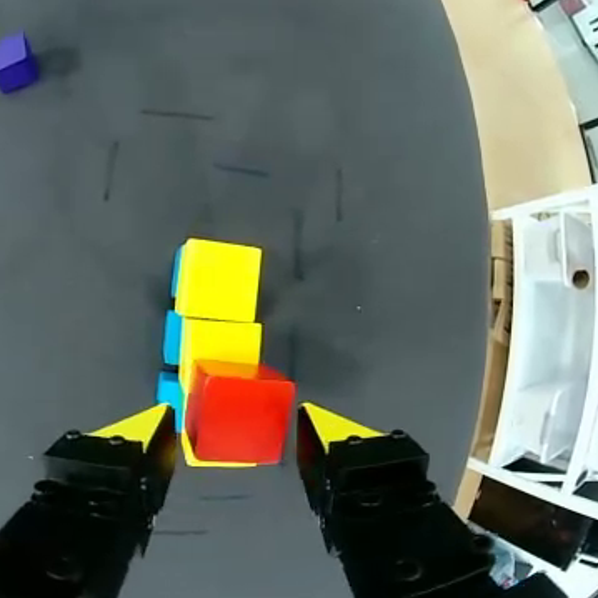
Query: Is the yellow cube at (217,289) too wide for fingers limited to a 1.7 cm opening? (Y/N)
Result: Y.
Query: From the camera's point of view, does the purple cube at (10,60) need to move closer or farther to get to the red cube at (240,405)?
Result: Closer.
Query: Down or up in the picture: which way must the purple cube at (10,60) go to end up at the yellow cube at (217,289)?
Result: Down.
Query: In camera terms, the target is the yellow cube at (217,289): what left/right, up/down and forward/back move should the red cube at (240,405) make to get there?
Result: 1.0 cm left; 3.6 cm up; 3.1 cm forward.
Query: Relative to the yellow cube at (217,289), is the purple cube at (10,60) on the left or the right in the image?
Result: Left.
